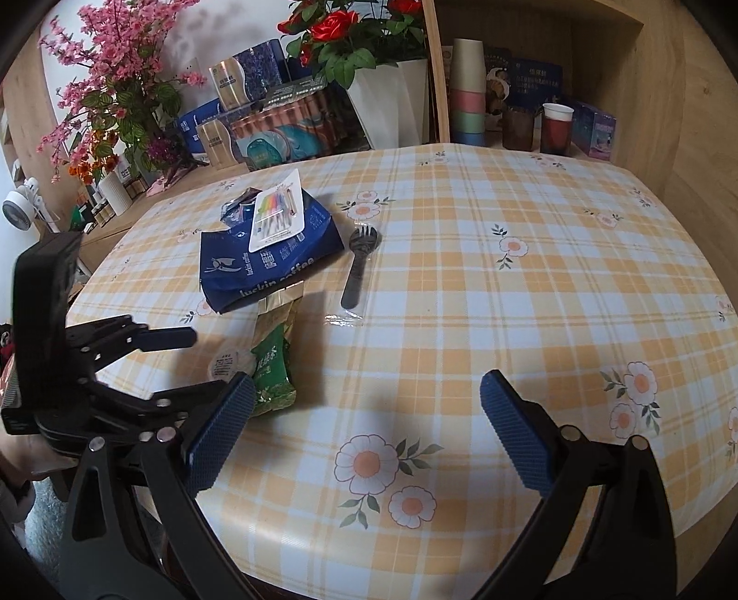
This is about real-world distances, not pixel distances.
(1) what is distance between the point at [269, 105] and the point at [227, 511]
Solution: 77 centimeters
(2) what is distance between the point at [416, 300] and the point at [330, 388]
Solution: 10 centimeters
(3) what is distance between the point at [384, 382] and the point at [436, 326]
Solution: 6 centimeters
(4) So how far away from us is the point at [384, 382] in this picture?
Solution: 19 centimeters
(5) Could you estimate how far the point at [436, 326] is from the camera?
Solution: 21 centimeters
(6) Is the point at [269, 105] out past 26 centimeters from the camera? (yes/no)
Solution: yes
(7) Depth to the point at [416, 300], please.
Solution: 23 centimeters
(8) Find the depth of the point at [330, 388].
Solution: 19 centimeters
